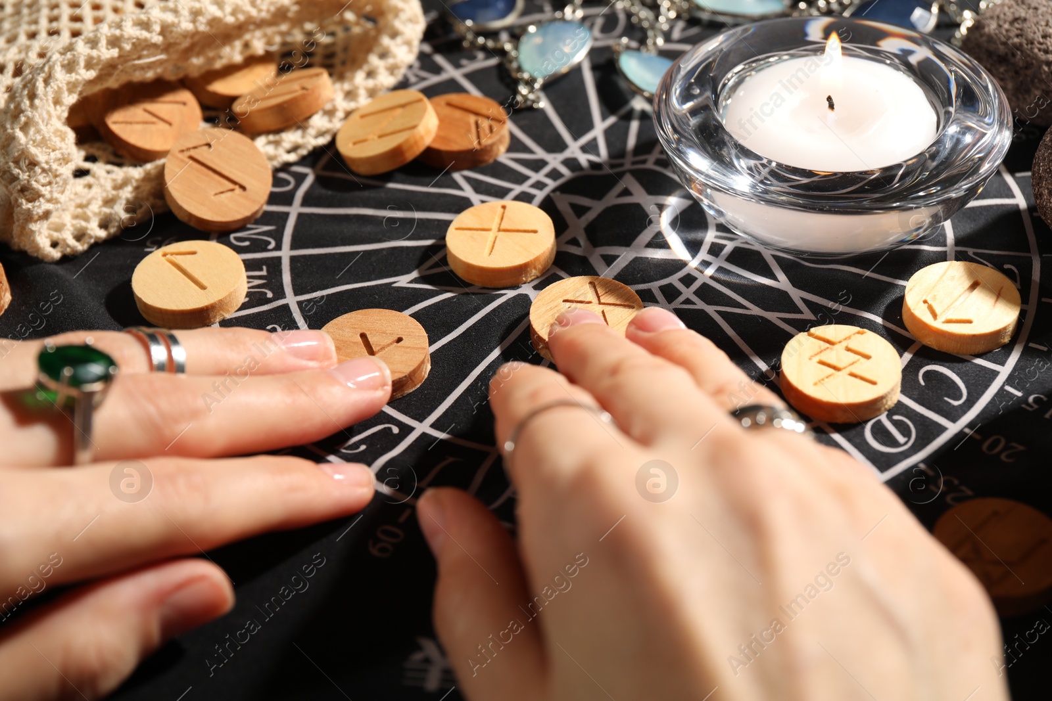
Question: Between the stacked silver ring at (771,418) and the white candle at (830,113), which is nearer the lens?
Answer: Looks like the stacked silver ring.

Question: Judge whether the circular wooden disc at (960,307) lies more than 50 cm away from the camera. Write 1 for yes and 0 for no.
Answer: 0

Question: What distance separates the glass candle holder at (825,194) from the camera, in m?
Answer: Roughly 0.220 m.

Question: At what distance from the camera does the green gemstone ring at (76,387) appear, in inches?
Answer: Depth: 7.4 in.

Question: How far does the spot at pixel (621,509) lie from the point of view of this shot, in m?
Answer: Maybe 0.168 m.

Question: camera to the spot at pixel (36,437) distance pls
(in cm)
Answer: Approximately 19.2 cm.

